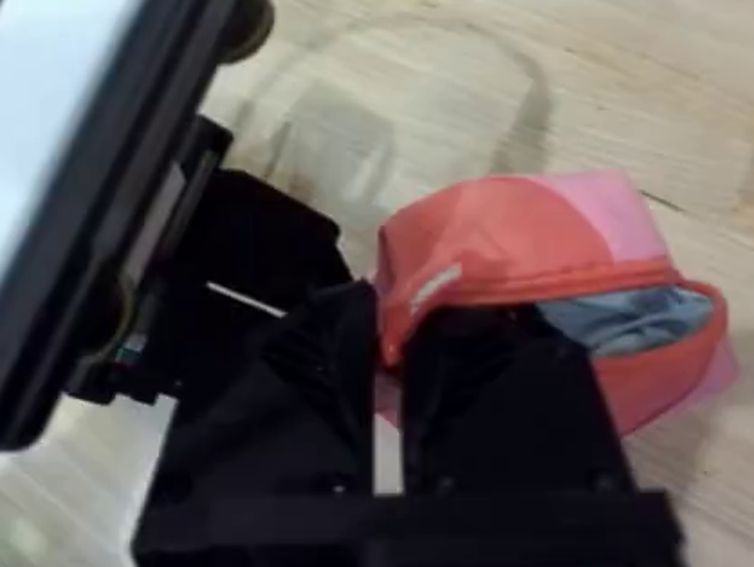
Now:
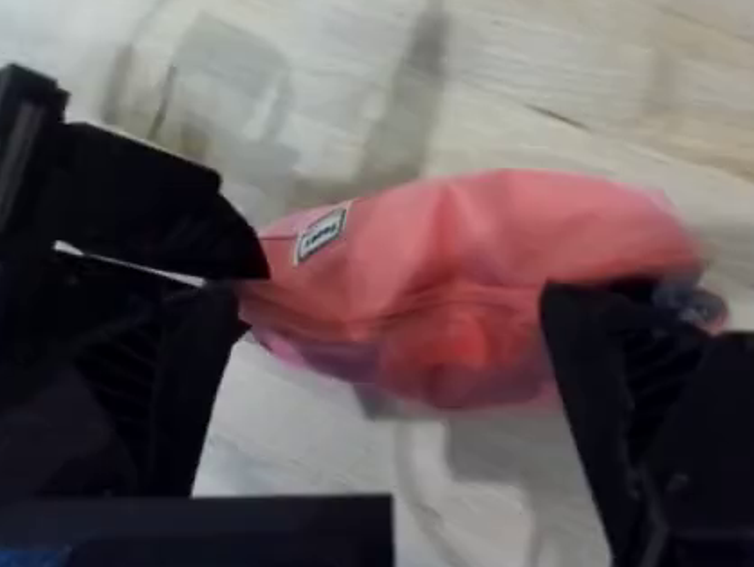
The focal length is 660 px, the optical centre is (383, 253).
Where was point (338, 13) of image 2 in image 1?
[448, 87]
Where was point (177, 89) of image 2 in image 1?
[290, 143]
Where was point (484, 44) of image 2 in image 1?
[587, 126]
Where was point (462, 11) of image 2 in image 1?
[568, 94]
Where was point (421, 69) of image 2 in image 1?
[525, 144]
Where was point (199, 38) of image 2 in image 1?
[315, 99]
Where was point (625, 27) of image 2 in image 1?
[725, 122]
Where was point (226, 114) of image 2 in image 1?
[333, 170]
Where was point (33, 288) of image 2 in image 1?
[190, 307]
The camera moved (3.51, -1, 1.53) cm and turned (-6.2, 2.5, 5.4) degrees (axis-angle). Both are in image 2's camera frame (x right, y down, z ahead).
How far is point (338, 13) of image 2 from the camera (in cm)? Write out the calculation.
Same point in image 1: (448, 87)
Lens distortion: small
With the camera's turn undone = (448, 87) rotated by (6.2, -2.5, -5.4) degrees = (401, 5)
Parallax in x = 401 − 338 = 63 px
Pixels from centre = 401 − 383 = 18 px
Depth = (focal length × move right − pixels from centre × move ahead) ÷ parallax = (660 × 3.51 − 18 × 1.53) ÷ 63 = (2316.6 − 27.54) ÷ 63 = 2289.06 ÷ 63 = 36.3 cm
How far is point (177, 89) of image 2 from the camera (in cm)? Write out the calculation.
Same point in image 1: (290, 143)
Lens distortion: small
With the camera's turn undone = (290, 143) rotated by (6.2, -2.5, -5.4) degrees = (244, 78)
Parallax in x = 244 − 177 = 67 px
Pixels from centre = 244 − 383 = -139 px
Depth = (focal length × move right − pixels from centre × move ahead) ÷ parallax = (660 × 3.51 − (-139) × 1.53) ÷ 67 = (2316.6 − (-212.67)) ÷ 67 = 2529.27 ÷ 67 = 37.8 cm
